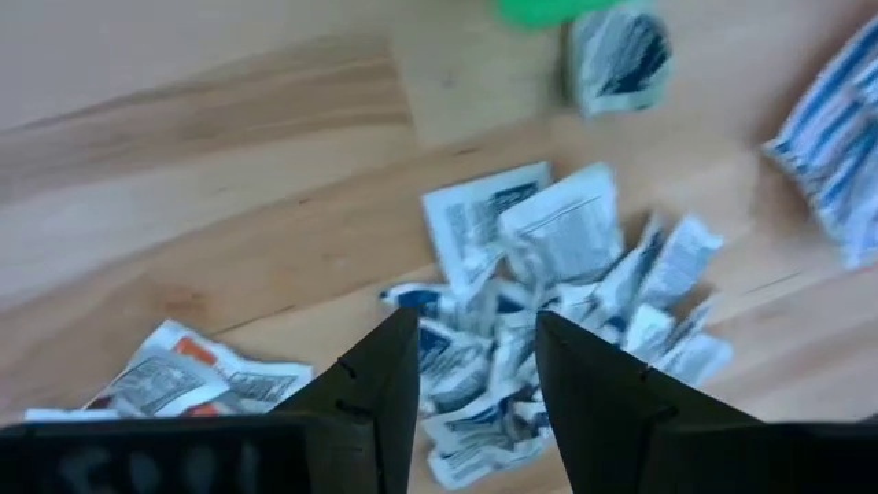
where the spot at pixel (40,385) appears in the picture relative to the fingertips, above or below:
below
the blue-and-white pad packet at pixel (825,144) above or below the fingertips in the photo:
above
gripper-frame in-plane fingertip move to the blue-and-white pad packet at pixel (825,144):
right: 15.3 centimeters, then up: 3.4 centimeters
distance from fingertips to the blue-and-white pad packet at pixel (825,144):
18.4 centimeters
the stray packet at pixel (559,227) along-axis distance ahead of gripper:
6.3 centimeters
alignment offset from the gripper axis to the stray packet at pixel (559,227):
right: 3.3 centimeters, then up: 0.7 centimeters
